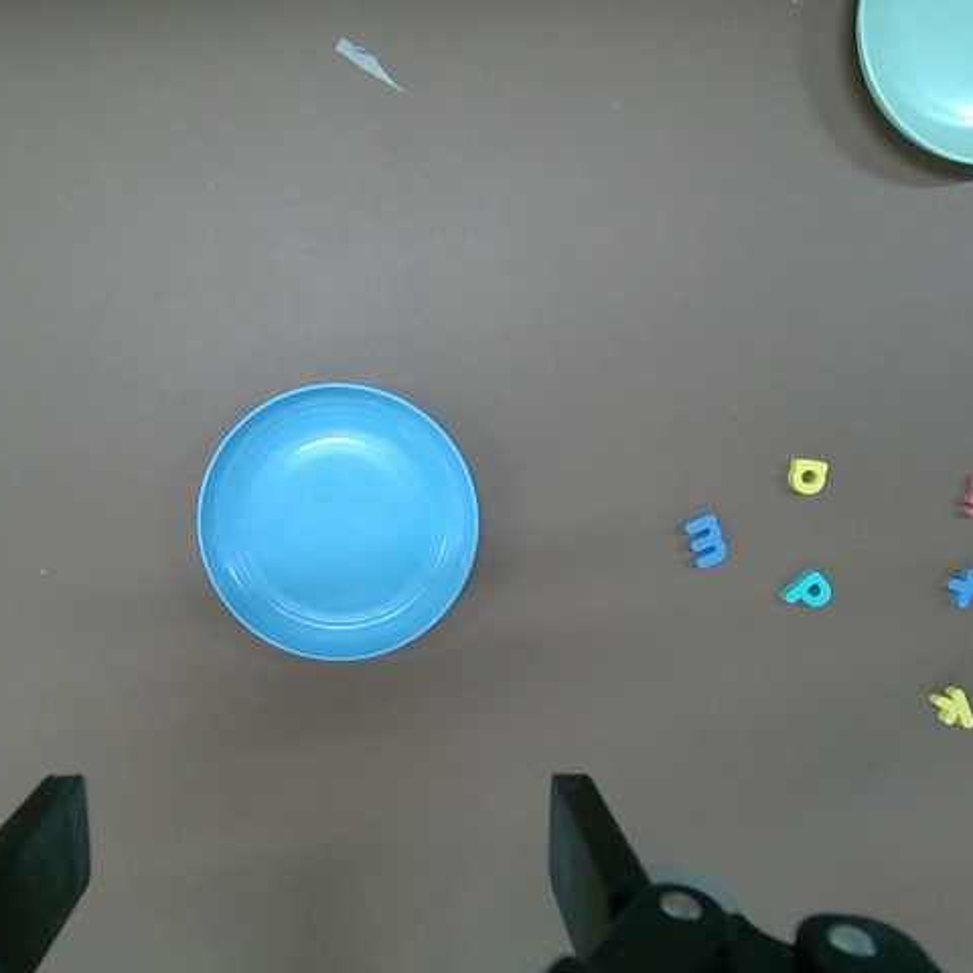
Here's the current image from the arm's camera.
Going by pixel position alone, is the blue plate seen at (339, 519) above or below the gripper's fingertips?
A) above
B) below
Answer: A) above
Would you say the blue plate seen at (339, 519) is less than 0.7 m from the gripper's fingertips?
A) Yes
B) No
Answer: A) Yes
